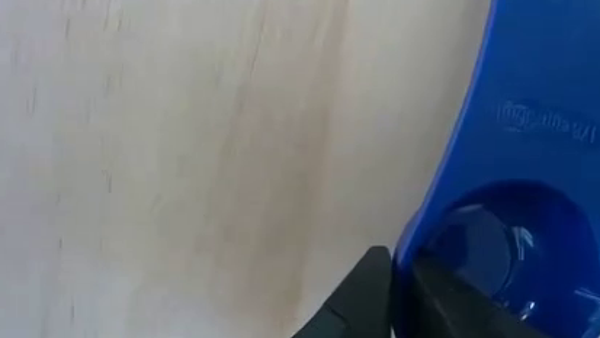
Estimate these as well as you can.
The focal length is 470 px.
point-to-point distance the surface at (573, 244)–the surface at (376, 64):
6.6 cm
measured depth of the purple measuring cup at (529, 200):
10.6 cm
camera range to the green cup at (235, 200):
no green cup in this image
